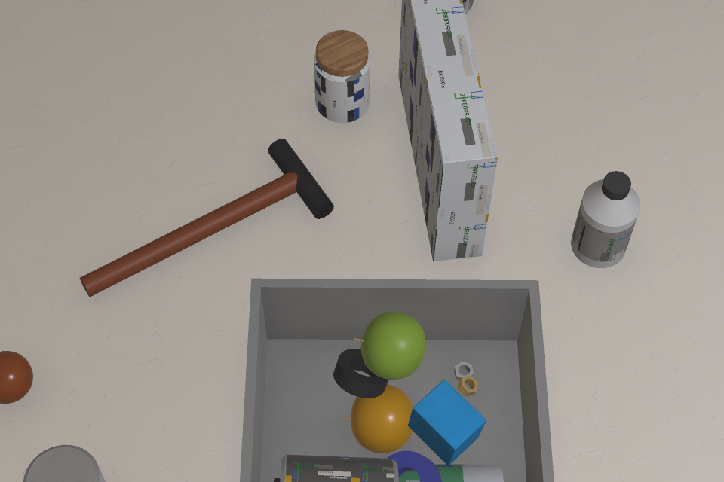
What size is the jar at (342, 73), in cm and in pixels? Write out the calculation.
Actual size ≈ 11.5 cm
Opposite edges: (342, 30), (342, 122)
Size in the image = 122 − 30 = 92 px
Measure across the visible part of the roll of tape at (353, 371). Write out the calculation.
Actual size ≈ 5.7 cm
Opposite edges: (339, 355), (376, 396)
Size in the image = √((376 − 339)² + (396 − 355)²) = 55 px
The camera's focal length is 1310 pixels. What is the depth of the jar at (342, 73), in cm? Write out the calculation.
Depth = focal length × actual size ÷ size in the image = 1310 × 11.5 ÷ 92 = 163.8 cm
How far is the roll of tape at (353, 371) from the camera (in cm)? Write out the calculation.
Depth = focal length × actual size ÷ size in the image = 1310 × 5.7 ÷ 55 = 135.8 cm
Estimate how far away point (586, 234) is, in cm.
147.0
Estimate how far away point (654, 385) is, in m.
1.43
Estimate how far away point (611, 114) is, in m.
1.63
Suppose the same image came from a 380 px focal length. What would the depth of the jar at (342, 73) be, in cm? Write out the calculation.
Depth = focal length × actual size ÷ size in the image = 380 × 11.5 ÷ 92 = 47.5 cm
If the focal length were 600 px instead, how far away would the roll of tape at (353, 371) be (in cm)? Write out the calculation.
Depth = focal length × actual size ÷ size in the image = 600 × 5.7 ÷ 55 = 62.2 cm
